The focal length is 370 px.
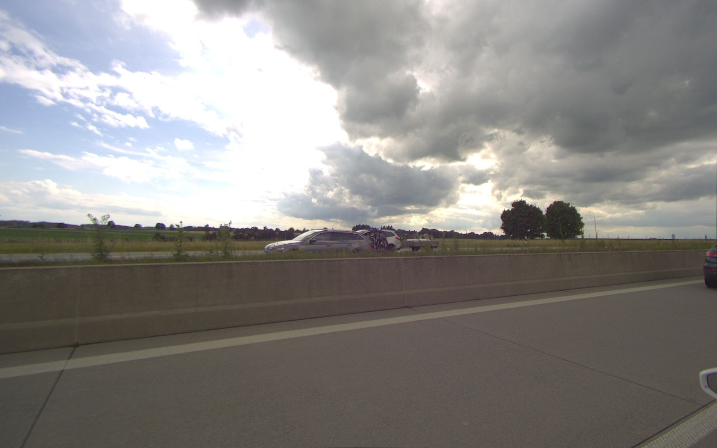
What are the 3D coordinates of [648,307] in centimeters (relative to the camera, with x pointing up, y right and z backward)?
(-151, 562, -721)

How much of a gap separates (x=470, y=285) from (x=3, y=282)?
7.38m

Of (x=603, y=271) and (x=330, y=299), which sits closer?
(x=330, y=299)

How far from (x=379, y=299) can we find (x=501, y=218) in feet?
186

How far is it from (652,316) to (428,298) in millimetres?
3848

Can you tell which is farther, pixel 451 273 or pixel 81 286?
pixel 451 273

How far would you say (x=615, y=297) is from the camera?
26.6 feet

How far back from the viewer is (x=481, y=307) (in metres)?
6.80

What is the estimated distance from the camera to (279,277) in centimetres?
585

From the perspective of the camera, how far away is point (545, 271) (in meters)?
9.34

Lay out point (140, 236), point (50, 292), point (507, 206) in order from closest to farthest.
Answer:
1. point (50, 292)
2. point (140, 236)
3. point (507, 206)

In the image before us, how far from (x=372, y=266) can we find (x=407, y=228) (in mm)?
16538

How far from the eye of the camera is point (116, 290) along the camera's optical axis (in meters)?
4.75

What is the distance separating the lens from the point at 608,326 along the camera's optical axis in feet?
18.4

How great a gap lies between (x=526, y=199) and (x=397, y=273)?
5713 cm

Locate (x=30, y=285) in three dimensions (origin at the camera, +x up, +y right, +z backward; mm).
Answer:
(-660, -3873, -4303)

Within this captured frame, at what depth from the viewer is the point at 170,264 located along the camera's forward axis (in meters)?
5.06

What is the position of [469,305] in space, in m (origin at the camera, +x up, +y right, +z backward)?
(-1.43, 2.02, -6.88)

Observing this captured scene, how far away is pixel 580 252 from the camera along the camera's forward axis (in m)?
10.2

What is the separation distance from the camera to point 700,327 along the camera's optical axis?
5.80 meters

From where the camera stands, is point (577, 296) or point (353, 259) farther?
point (577, 296)

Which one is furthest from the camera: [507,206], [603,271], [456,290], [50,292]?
[507,206]

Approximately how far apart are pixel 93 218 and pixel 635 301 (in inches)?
406
